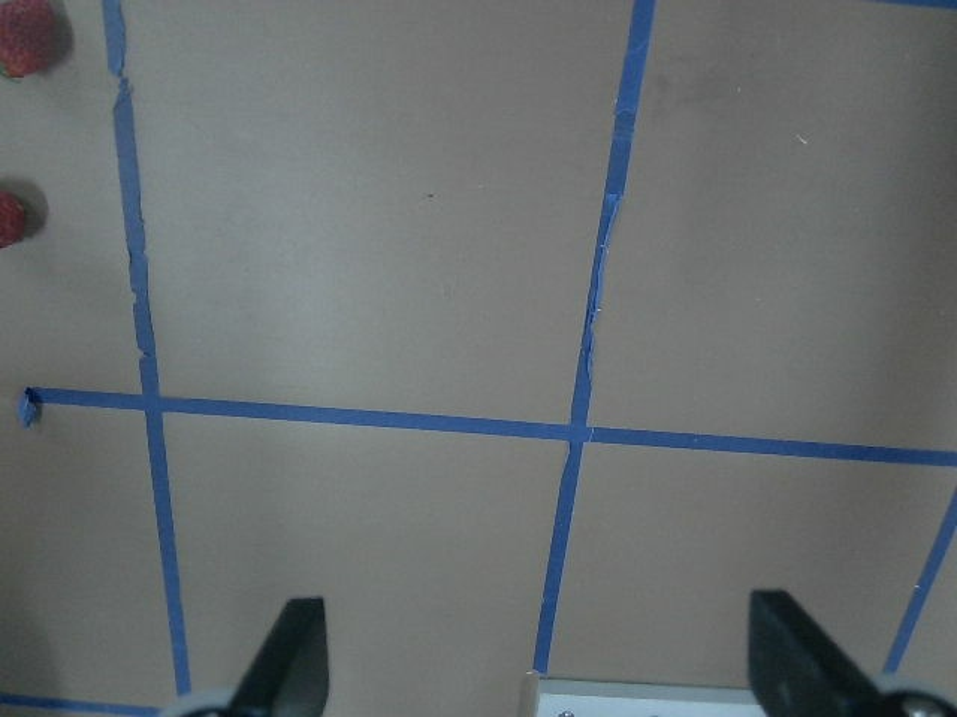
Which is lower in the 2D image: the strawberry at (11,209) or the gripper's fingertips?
the gripper's fingertips
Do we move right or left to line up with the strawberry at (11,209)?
left
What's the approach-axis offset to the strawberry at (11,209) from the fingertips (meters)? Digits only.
0.187
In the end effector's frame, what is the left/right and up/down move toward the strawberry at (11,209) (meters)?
left by 0.244 / up by 0.113
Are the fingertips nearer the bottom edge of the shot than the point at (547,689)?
no
